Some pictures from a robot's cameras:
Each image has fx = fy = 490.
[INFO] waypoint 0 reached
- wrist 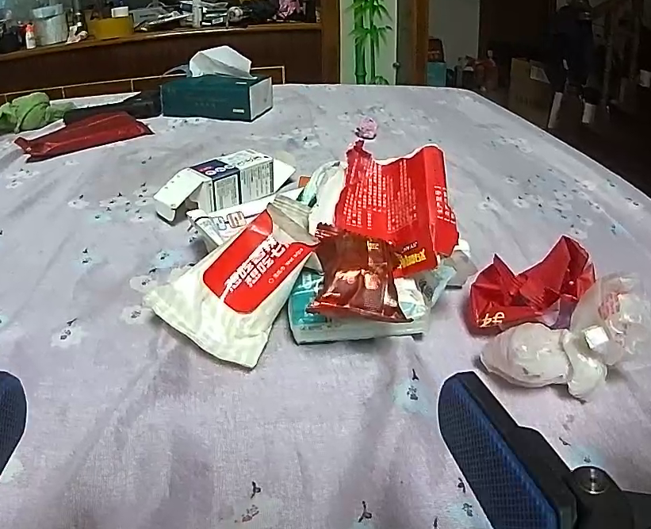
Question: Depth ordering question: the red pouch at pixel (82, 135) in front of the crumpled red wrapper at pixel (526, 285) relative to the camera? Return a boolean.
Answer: False

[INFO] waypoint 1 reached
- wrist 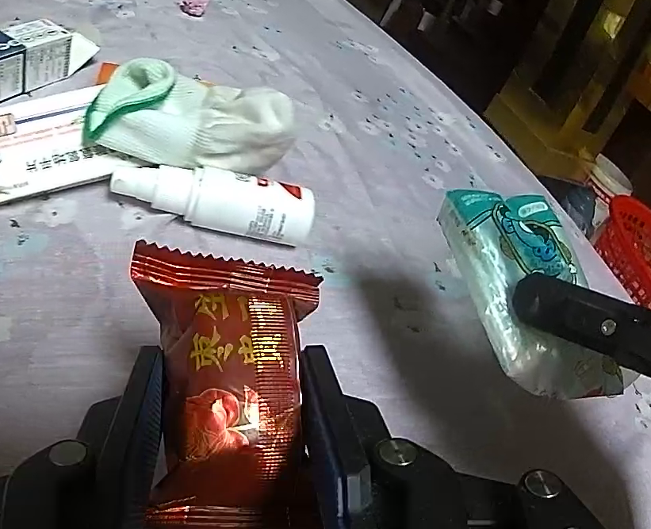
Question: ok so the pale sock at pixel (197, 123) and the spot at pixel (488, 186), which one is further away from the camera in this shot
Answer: The spot at pixel (488, 186)

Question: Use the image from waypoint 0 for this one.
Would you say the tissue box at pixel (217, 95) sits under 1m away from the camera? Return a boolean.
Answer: True

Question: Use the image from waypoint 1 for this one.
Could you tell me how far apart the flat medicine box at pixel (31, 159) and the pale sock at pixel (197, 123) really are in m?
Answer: Around 0.084m

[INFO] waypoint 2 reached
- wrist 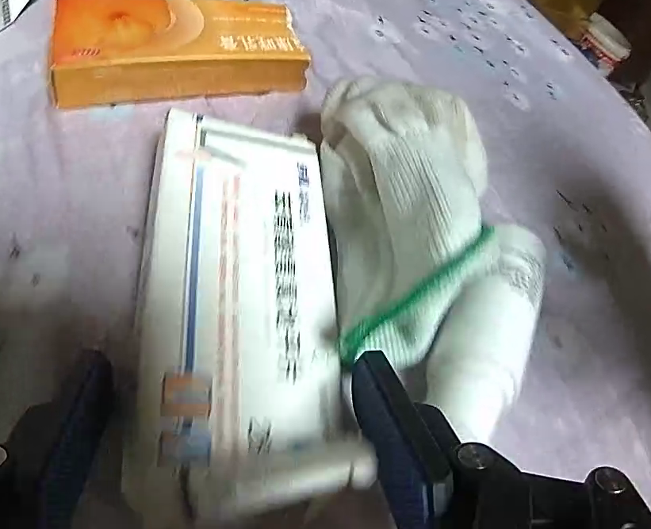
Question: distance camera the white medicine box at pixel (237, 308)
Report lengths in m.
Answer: Around 0.122m

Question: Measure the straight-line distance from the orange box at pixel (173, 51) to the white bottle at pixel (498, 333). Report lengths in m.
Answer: Around 0.146m

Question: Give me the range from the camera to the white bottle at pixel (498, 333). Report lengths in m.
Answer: Around 0.134m

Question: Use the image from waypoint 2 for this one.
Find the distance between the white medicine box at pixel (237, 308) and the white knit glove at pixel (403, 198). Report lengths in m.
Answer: Around 0.057m

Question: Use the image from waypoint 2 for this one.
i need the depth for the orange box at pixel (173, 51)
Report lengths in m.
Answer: Around 0.160m

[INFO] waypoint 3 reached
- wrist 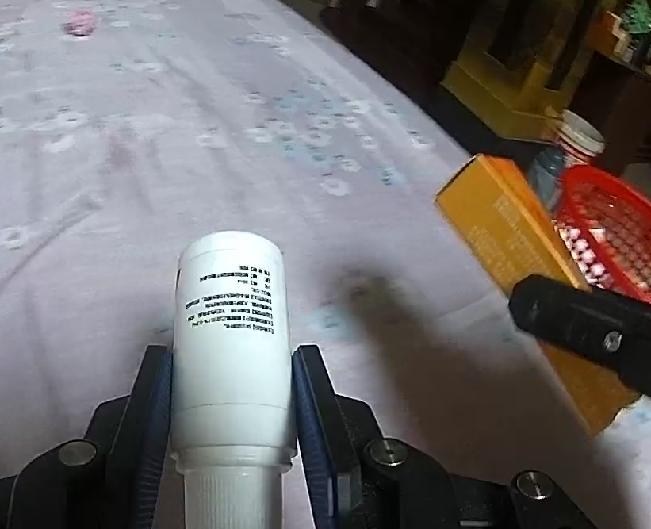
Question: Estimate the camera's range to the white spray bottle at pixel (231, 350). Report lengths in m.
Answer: Around 0.107m

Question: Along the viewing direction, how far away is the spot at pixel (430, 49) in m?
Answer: Around 2.572m

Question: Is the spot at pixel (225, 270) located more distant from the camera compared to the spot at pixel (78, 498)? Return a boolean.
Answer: True

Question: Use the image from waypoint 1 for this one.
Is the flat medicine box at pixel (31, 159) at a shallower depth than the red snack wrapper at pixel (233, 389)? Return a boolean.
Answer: False

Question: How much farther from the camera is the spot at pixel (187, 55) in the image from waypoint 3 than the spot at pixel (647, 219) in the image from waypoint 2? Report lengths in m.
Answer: 0.156m

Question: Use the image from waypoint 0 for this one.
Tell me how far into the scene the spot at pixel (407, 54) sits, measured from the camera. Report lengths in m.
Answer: Around 1.320m

